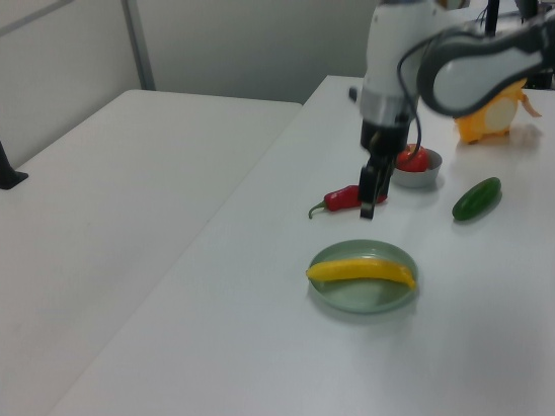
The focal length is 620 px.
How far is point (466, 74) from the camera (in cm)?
78.1
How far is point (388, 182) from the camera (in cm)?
107.9
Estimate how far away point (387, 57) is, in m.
0.874
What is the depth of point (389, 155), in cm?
96.6
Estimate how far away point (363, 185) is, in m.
0.969
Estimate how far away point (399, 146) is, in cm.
96.3
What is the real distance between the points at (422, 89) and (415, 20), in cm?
10.4
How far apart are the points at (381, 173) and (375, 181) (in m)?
0.038
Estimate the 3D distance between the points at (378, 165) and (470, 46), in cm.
24.5
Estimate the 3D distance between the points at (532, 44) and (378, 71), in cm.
21.7
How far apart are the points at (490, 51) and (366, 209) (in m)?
0.325
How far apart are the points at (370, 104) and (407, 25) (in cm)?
12.7
